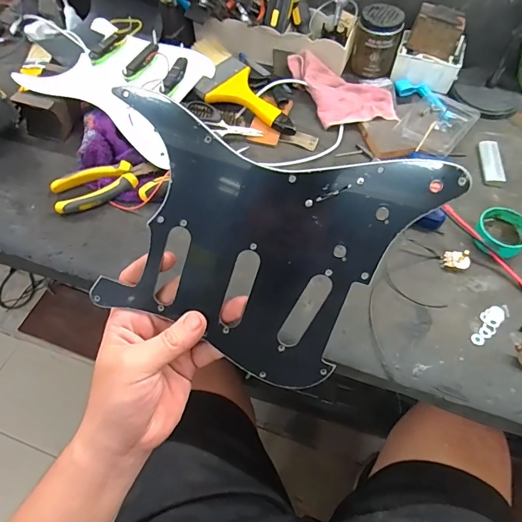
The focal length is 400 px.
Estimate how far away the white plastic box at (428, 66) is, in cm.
66.1
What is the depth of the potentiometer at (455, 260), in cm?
47.1
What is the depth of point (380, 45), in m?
0.64
